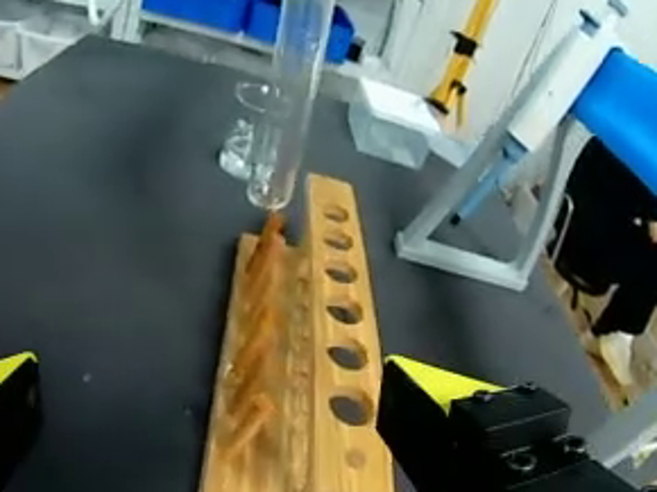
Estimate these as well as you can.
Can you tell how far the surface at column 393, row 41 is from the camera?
I'd say 2.234 m.
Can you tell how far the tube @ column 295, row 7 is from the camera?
I'd say 0.167 m.
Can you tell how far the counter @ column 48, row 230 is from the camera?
I'd say 0.320 m.
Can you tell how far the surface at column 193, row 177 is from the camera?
I'd say 0.447 m.
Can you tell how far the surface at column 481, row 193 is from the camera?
I'd say 0.381 m.
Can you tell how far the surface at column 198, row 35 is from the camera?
I'd say 1.965 m.
